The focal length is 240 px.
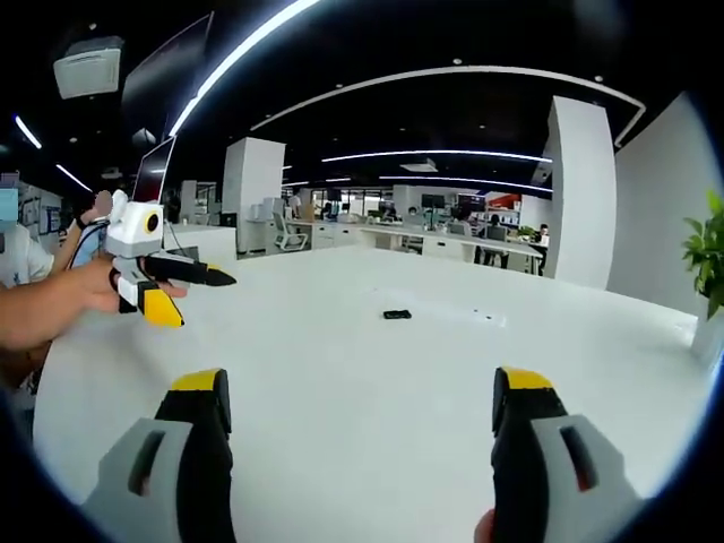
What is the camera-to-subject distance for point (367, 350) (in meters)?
0.264

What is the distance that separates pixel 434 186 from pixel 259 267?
4.862 meters

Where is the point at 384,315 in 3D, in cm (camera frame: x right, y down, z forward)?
(3.6, 6.8, 36.0)

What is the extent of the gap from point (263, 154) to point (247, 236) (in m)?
1.764

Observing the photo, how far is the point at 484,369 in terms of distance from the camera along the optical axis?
0.726 ft

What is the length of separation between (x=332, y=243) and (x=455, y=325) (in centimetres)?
280.7

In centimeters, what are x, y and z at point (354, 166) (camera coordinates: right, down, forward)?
(-12.2, -218.1, 471.8)

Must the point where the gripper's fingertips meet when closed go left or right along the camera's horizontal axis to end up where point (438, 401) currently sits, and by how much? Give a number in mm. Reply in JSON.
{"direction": "right", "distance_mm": 57}

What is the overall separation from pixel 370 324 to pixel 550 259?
2688 mm

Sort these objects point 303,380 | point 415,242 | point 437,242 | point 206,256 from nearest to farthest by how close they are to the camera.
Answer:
point 303,380, point 206,256, point 437,242, point 415,242

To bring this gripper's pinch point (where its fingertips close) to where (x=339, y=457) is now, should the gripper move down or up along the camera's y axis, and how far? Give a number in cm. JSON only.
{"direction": "down", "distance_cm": 6.9}

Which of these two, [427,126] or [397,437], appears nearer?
[397,437]

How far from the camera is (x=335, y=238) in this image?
9.932ft

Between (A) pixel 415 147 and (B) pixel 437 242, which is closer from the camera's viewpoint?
(B) pixel 437 242

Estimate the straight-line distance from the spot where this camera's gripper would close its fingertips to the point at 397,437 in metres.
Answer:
0.070

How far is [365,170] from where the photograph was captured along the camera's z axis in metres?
4.695

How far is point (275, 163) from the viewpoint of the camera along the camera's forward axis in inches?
177.82

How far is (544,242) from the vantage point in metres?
3.875

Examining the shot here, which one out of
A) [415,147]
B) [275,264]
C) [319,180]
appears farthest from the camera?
[319,180]

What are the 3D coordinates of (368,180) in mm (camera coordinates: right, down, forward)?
(161, -1862, 4718)

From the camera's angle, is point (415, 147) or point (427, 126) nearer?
point (427, 126)

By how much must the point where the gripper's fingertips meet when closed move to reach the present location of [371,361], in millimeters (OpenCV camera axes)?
(1, 42, 115)

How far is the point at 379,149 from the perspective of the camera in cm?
448.0

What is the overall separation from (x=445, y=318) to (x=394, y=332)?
0.102 m

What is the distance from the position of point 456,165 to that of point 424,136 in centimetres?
126.7

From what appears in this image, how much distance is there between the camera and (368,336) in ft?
0.972

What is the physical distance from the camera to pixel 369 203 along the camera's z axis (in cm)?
477.8
